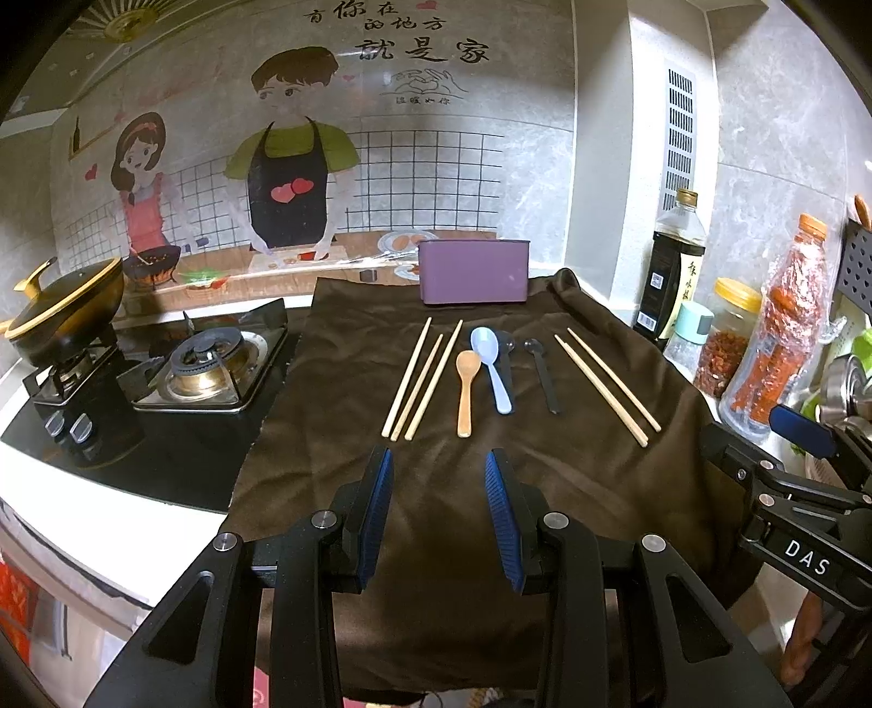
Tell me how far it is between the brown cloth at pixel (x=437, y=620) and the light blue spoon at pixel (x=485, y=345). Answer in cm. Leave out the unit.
33.0
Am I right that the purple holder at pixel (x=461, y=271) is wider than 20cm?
No
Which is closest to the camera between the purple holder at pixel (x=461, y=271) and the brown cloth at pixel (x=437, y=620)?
brown cloth
